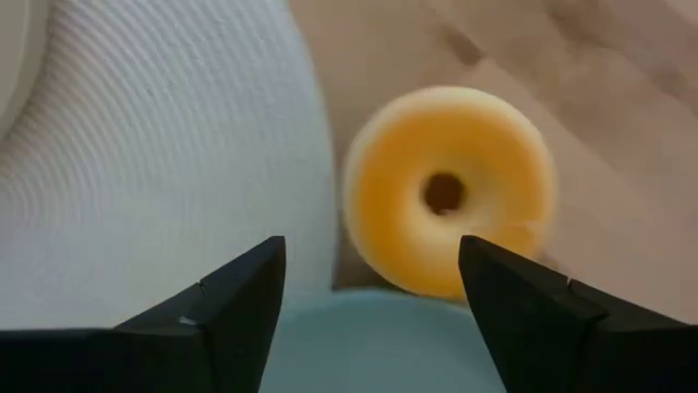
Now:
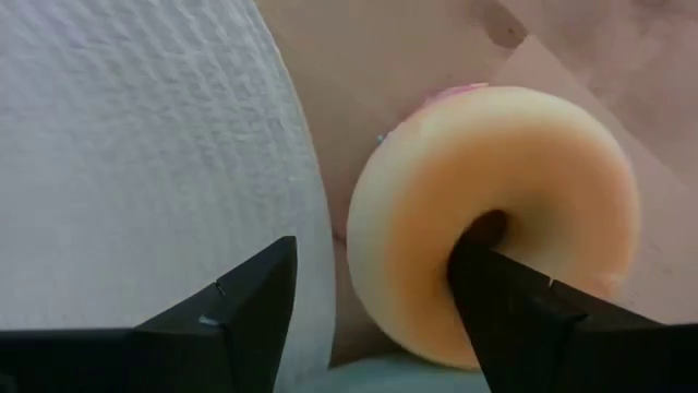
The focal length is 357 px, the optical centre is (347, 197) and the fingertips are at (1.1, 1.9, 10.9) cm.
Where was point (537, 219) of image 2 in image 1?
[472, 180]
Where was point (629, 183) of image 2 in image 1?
[546, 156]
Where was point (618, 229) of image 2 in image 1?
[533, 189]
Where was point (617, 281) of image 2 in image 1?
[534, 227]
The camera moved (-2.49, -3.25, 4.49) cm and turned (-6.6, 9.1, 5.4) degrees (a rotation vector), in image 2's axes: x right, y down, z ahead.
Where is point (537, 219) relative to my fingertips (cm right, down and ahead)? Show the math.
In image 1: (472, 180)
Lens distortion: small
With the camera's turn undone = (472, 180) rotated by (6.6, -9.1, -5.4) degrees = (409, 131)
Parallax in x = 409 - 537 = -128 px
Pixels from centre = 409 - 347 = 62 px
Depth = (focal length · move right - pixels from centre · move ahead) / parallax = (357 · (-2.49) - 62 · 4.49) / (-128) = (-888.93 - 278.38) / (-128) = -1167.31 / (-128) = 9.1 cm
Right of the camera = (x - centre x) · depth / focal length = (537 - 347) · 9.1 / 357 = 4.8 cm
Down from the camera = (y - centre y) · depth / focal length = (219 - 197) · 9.1 / 357 = 0.6 cm
Offset = (right, down, depth) - fingertips = (4.8, 0.6, 9.1) - (1.1, 1.9, 10.9) = (3.7, -1.3, -1.8) cm
Between the fingers? no
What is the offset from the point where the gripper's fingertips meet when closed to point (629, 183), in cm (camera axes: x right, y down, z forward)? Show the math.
In image 1: (546, 156)
Lens distortion: small
With the camera's turn undone = (546, 156) rotated by (6.6, -9.1, -5.4) degrees = (474, 103)
Parallax in x = 474 - 629 = -155 px
Pixels from centre = 474 - 347 = 127 px
Depth = (focal length · move right - pixels from centre · move ahead) / parallax = (357 · (-2.49) - 127 · 4.49) / (-155) = (-888.93 - 570.23) / (-155) = -1459.16 / (-155) = 9.4 cm
Right of the camera = (x - centre x) · depth / focal length = (629 - 347) · 9.4 / 357 = 7.4 cm
Down from the camera = (y - centre y) · depth / focal length = (183 - 197) · 9.4 / 357 = -0.4 cm
Offset = (right, down, depth) - fingertips = (7.4, -0.4, 9.4) - (1.1, 1.9, 10.9) = (6.3, -2.3, -1.5) cm
Between the fingers? no
